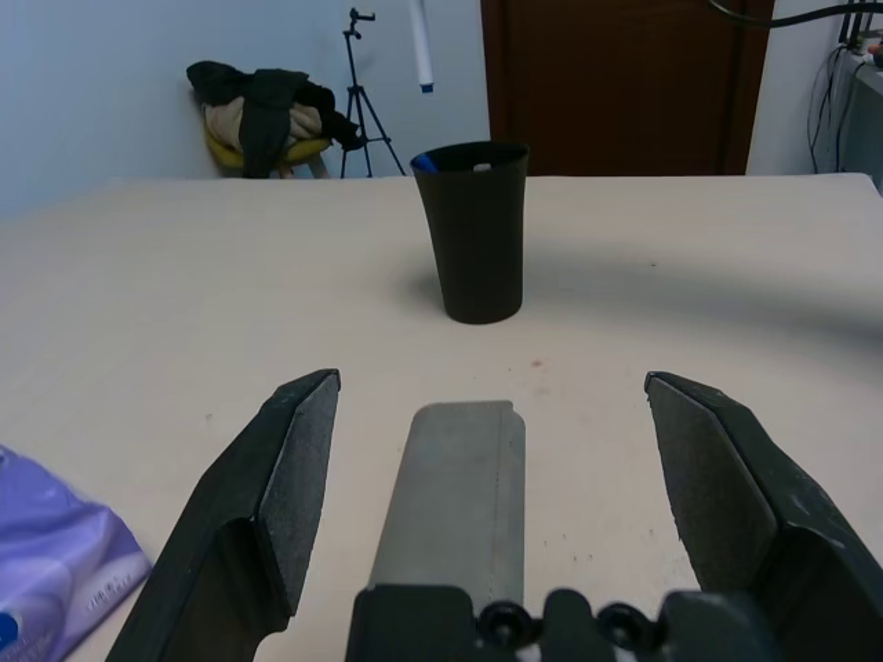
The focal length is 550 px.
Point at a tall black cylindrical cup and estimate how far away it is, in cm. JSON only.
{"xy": [471, 185], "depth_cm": 33.0}
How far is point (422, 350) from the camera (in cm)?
37.4
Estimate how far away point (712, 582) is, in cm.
8.9
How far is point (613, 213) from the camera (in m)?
0.551
